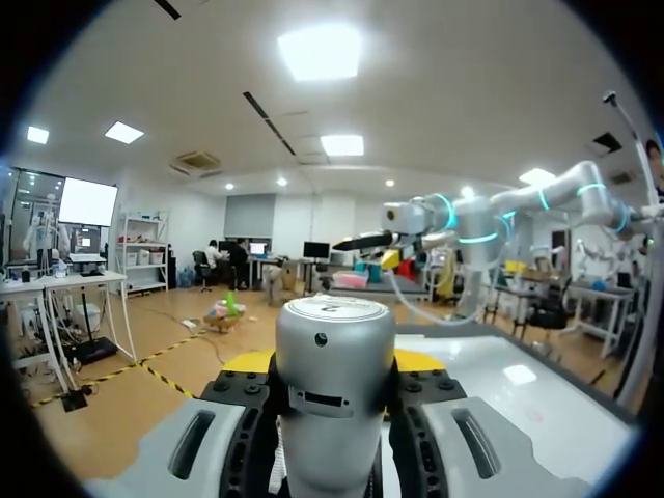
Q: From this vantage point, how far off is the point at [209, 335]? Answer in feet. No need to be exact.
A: 7 feet.
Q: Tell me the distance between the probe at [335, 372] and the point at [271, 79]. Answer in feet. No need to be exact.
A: 8 feet.
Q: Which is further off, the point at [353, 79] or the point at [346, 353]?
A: The point at [353, 79].
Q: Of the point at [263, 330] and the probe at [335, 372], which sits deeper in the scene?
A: The point at [263, 330].
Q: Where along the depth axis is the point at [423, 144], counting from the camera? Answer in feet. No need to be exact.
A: 9 feet.
